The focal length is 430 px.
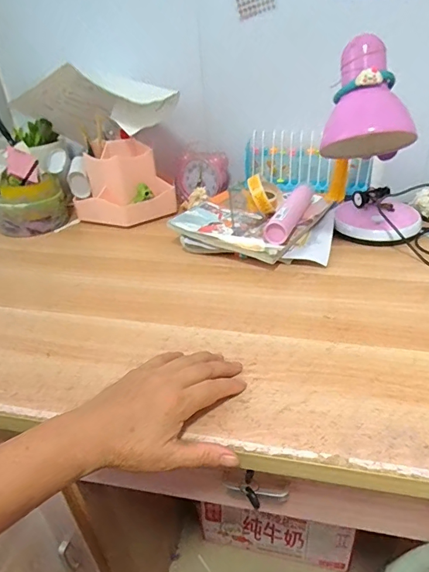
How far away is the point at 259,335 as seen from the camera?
476mm

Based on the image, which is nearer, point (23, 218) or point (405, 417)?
point (405, 417)

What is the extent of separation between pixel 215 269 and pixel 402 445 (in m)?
0.373

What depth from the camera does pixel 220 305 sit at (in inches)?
21.01

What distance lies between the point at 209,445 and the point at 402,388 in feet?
0.631

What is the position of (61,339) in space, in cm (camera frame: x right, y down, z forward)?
(-17.3, 6.3, 49.6)

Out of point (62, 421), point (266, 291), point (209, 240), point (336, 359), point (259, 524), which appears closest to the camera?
point (62, 421)

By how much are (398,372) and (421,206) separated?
0.424 metres

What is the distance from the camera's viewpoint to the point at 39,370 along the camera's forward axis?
1.480ft

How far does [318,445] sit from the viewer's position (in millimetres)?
339

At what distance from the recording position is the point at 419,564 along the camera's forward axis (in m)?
0.383

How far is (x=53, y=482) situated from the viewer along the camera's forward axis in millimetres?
315

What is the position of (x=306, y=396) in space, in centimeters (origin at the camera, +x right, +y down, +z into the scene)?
(8.7, 10.5, 38.8)

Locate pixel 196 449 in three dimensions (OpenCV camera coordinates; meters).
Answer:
(-0.015, 0.134, 0.339)

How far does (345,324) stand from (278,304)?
87mm

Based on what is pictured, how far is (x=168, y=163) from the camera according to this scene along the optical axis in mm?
915

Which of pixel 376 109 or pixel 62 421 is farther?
pixel 376 109

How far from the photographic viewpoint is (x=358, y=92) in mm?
491

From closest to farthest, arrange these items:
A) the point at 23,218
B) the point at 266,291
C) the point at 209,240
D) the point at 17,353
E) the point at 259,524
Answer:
1. the point at 17,353
2. the point at 266,291
3. the point at 209,240
4. the point at 23,218
5. the point at 259,524

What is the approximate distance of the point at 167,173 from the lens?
0.921 meters

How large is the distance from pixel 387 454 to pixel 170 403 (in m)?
0.183

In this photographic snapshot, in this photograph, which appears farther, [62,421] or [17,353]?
[17,353]

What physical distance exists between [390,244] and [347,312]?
0.194 m
